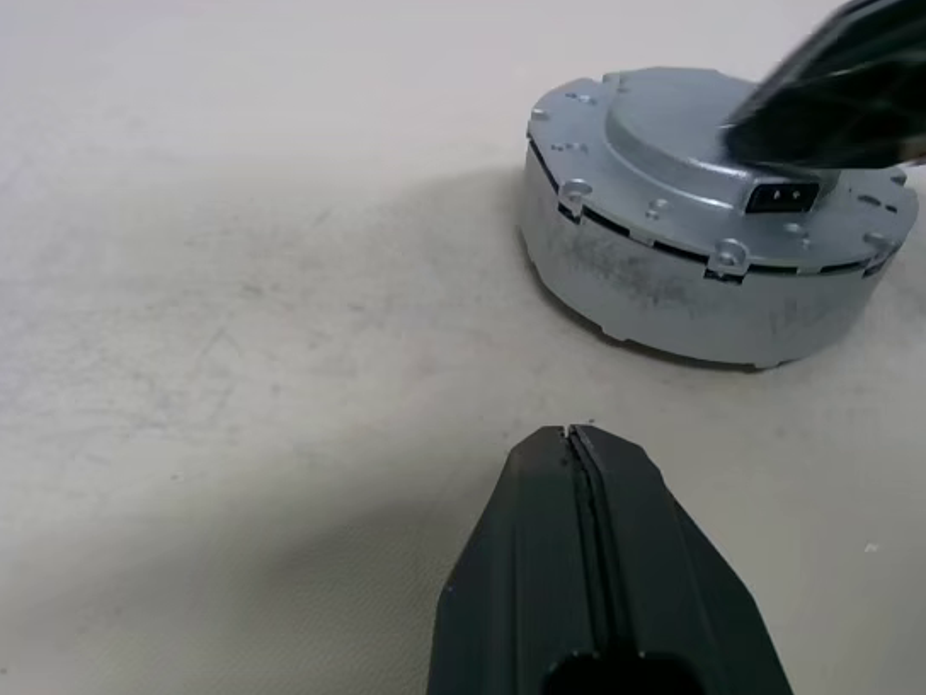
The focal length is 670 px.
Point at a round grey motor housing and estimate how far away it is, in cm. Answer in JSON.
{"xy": [705, 256], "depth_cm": 13.5}
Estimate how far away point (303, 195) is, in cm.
18.9
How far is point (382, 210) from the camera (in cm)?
18.8
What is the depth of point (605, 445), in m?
0.087
